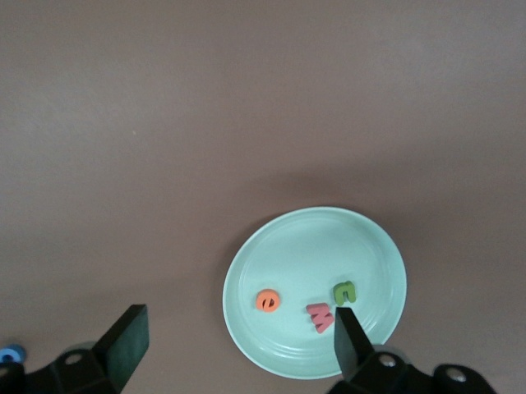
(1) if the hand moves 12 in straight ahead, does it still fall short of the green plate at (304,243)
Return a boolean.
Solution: False
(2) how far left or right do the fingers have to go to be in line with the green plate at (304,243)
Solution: From here, 5.5 cm to the right.
